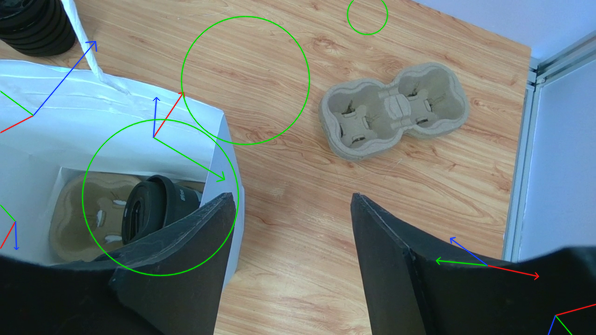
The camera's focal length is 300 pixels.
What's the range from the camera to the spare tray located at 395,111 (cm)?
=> 41.0
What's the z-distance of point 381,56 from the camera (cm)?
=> 50.4
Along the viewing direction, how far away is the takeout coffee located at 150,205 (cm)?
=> 28.4
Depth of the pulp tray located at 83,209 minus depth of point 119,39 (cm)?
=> -8.4
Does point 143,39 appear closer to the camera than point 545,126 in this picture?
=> Yep.
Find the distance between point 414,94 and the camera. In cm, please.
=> 47.0
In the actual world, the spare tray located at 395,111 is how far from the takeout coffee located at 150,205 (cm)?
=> 32.2
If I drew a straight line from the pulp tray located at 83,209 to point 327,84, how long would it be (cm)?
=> 37.9
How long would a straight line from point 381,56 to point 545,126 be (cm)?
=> 33.9
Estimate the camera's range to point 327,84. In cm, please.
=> 47.9
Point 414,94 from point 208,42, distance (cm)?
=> 33.3
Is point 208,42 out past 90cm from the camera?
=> Nope.
